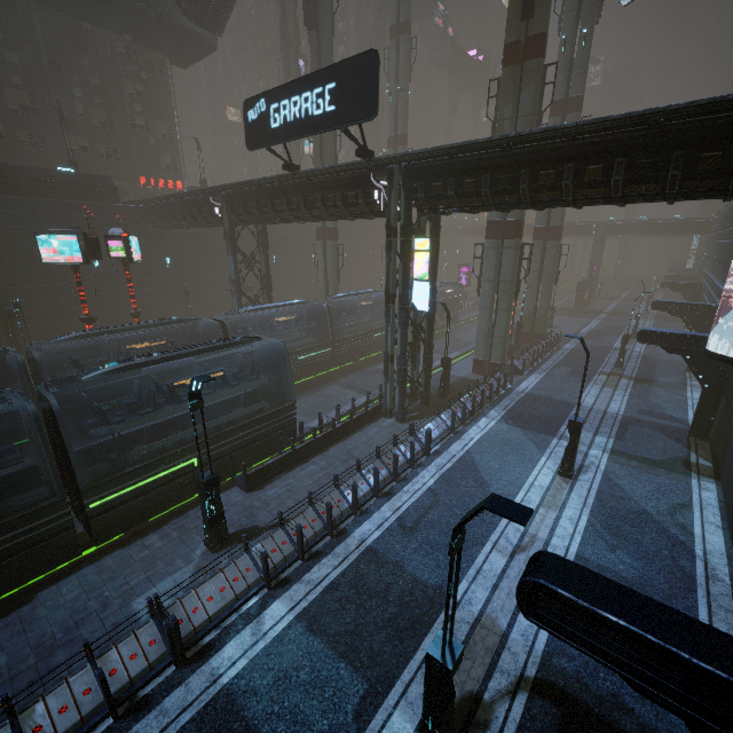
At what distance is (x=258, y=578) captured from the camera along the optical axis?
9.85 metres

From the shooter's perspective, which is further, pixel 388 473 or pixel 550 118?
pixel 550 118

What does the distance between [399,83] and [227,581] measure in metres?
43.1

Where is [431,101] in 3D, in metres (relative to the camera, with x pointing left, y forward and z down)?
(-13.55, 76.75, -55.52)

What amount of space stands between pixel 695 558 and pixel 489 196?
43.4ft

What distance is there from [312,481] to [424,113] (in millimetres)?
87854

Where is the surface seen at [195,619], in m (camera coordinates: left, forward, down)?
(4.06, 8.68, 5.98)

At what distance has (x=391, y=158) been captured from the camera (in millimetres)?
14719

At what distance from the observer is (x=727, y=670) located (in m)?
3.52

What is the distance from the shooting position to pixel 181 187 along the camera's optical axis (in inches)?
1716

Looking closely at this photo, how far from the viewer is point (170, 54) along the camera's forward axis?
116 ft

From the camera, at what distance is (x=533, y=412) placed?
795 inches

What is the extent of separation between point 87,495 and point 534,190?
17020 millimetres

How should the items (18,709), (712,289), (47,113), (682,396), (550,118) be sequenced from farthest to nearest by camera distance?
(47,113) → (712,289) → (550,118) → (682,396) → (18,709)

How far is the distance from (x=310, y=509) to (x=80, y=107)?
4444cm

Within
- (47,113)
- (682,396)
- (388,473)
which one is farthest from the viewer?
(47,113)

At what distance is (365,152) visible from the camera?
14.5 meters

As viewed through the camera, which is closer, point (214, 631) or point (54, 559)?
point (214, 631)

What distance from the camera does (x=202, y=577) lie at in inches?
403

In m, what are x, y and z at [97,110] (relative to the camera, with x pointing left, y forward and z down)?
(26.79, 36.56, -25.54)

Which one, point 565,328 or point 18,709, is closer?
point 18,709

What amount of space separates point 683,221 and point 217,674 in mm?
67959

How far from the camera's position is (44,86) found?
1281 inches
